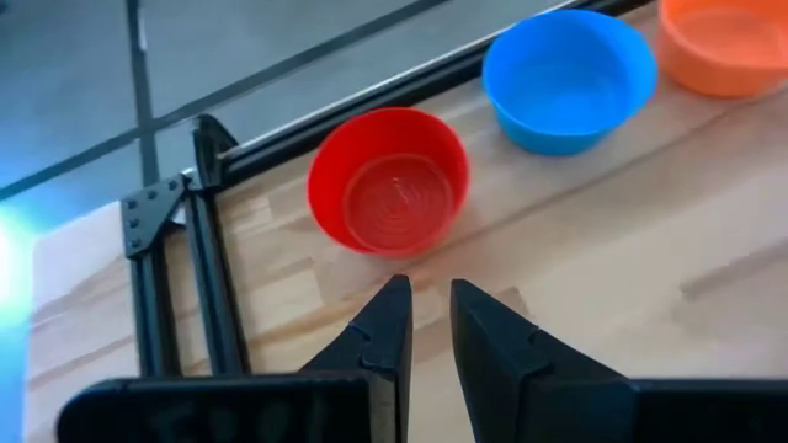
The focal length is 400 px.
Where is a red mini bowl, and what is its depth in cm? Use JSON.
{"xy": [387, 186], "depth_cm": 33.4}
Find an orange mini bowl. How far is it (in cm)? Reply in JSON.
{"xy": [723, 36], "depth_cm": 32.6}
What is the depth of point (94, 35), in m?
2.042
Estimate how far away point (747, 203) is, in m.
0.278
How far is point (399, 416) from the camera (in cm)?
7.1
